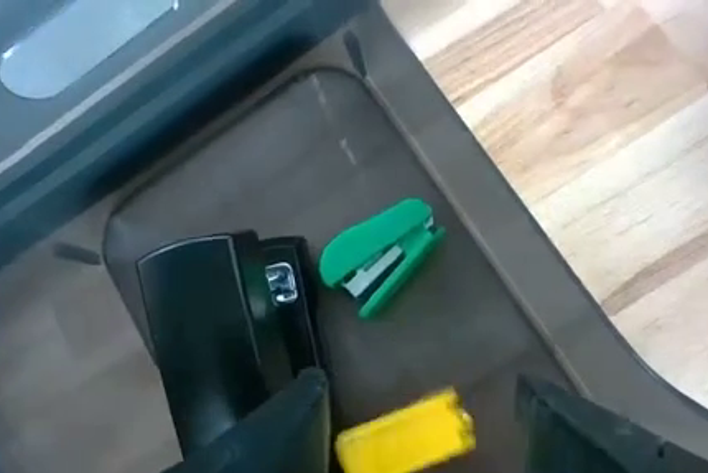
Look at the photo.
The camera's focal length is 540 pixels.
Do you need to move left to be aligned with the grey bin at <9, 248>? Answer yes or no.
Yes.
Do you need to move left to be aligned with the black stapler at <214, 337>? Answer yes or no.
Yes.
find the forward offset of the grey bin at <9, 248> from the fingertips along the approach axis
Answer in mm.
104 mm.
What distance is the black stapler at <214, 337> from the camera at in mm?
131 mm.
